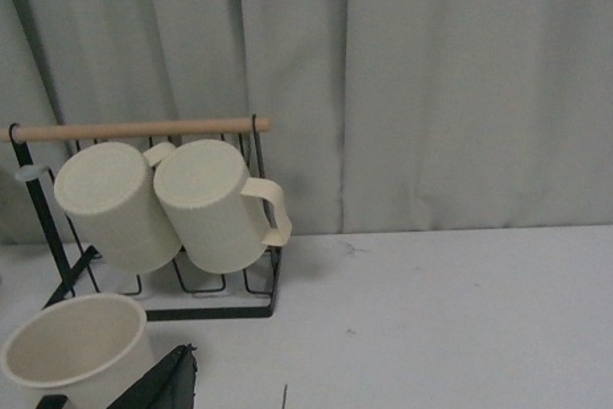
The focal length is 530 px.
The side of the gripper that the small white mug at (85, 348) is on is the left.
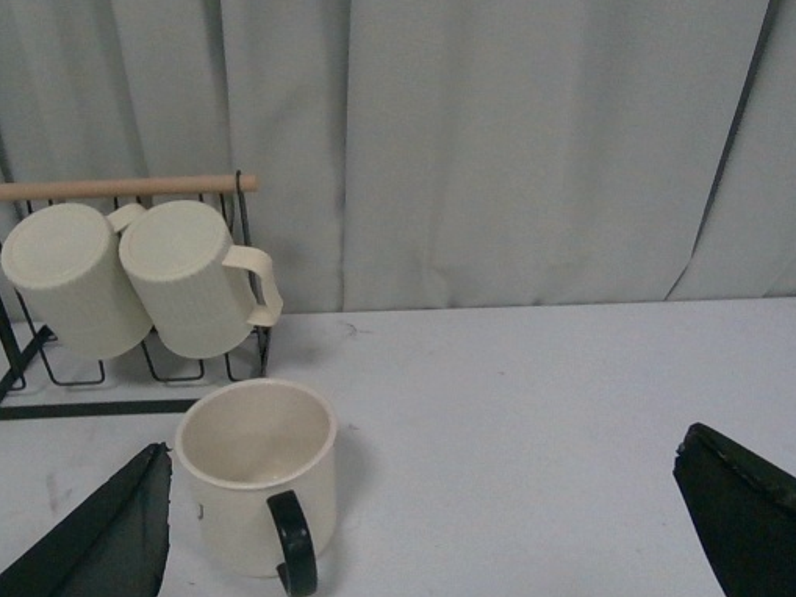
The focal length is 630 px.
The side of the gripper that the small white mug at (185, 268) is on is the left.
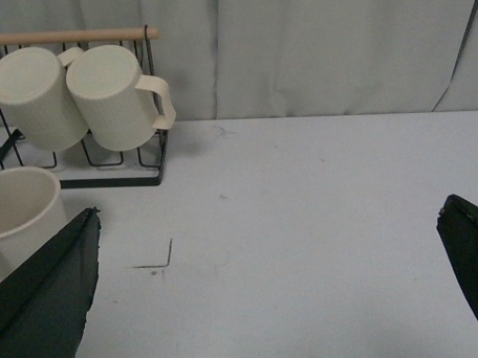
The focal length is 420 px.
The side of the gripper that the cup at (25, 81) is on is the left.
